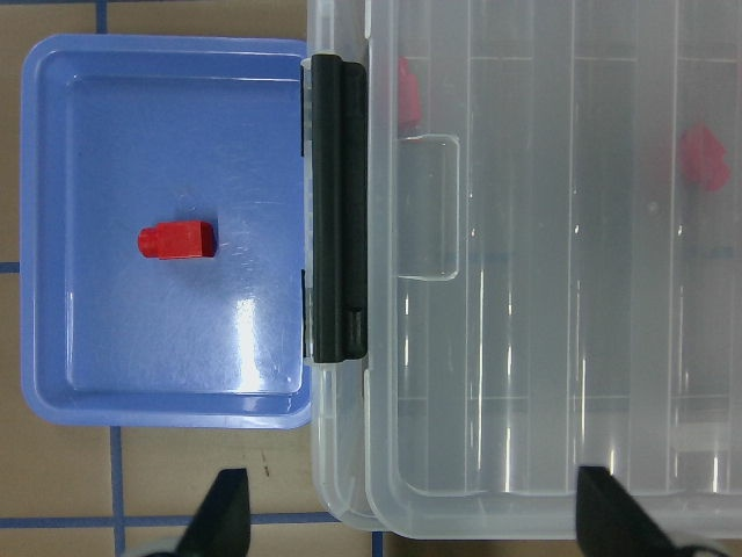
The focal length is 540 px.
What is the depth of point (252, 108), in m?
0.482
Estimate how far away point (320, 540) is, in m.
0.494
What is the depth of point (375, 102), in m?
0.316
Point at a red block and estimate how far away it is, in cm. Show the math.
Location: (177, 240)
Opposite edges: (137, 240), (213, 240)
Apparent size = 213 - 137 = 76 px
Physical size: about 6.3 cm
Distance = focal length * physical size / apparent size = 540 * 6.3 / 76 = 44.8 cm
